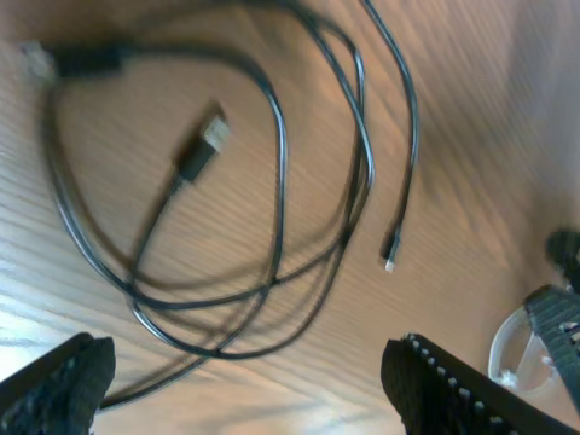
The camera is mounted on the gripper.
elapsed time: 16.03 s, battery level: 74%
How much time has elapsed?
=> 16.03 s
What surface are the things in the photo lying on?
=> A brown wooden surface
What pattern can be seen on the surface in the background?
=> Streaky wood grain
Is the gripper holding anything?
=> No, the gripper doesn't appear to be holding anything.
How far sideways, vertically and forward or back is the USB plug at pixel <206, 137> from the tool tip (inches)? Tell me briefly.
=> Go 0.8 inches left, 0.9 inches up and 4.8 inches forward.
